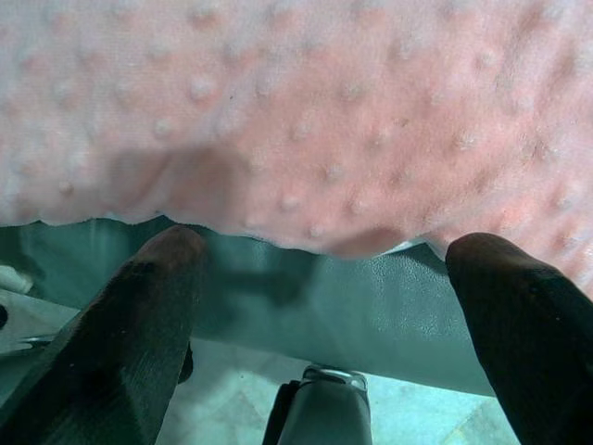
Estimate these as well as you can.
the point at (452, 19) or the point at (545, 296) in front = The point at (545, 296)
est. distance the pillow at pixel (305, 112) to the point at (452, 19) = 4.7 cm
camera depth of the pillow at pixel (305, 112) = 11.5 cm
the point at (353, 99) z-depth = 11.0 cm
